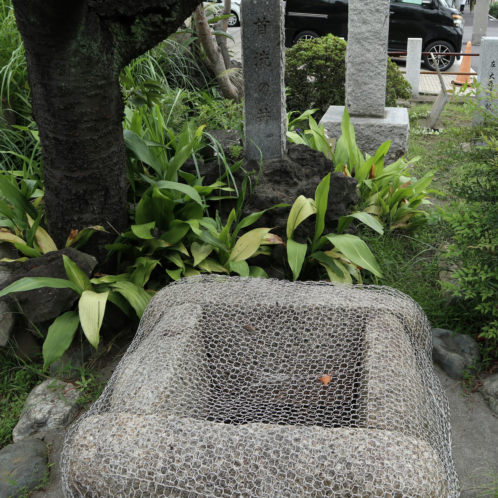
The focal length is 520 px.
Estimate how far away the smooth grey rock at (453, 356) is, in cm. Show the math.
Endpoints: (455, 332), (455, 379)
Real span ≈ 23.2 cm
Span in the image = 379 - 332 = 47 px
Distance = focal length × real span / span in the image = 520 × 23.2 / 47 = 256.7 cm
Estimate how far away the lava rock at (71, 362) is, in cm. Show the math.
Endpoints: (50, 375), (88, 343)
Real span ≈ 24.9 cm
Span in the image = √((88 - 50)² + (375 - 343)²) = 50 px
Distance = focal length × real span / span in the image = 520 × 24.9 / 50 = 259.0 cm
